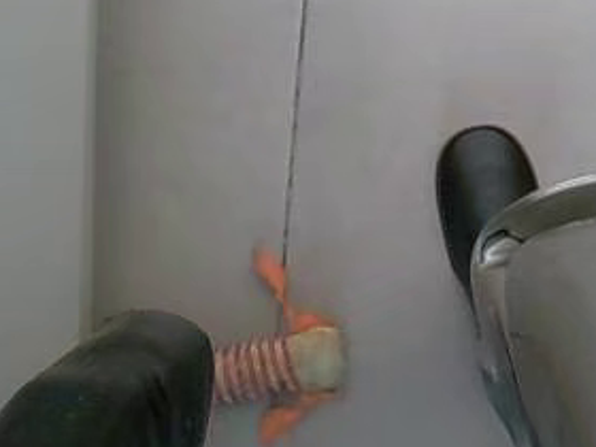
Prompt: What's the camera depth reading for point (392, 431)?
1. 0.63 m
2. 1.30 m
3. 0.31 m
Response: 1.

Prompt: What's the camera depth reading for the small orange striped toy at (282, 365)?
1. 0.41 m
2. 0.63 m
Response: 2.

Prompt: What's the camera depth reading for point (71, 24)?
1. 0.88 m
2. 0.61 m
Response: 2.

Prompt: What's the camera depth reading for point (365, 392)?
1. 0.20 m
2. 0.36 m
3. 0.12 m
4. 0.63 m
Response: 4.

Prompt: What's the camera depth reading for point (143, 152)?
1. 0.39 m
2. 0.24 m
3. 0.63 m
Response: 3.

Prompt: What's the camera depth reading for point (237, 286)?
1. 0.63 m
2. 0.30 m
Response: 1.

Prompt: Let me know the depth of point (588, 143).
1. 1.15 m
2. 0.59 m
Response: 2.

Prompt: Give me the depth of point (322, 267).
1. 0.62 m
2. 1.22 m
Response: 1.

